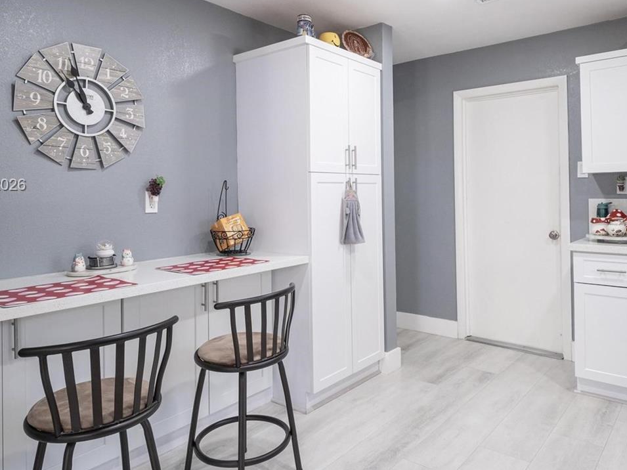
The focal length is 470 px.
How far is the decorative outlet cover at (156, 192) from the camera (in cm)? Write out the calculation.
Endpoints: (158, 175), (148, 213)
True span ≈ 21.4 cm
Apparent span = √((158 − 148)² + (213 − 175)²) = 39 px
Distance from the camera = focal length × true span / apparent span = 470 × 21.4 / 39 = 257.9 cm
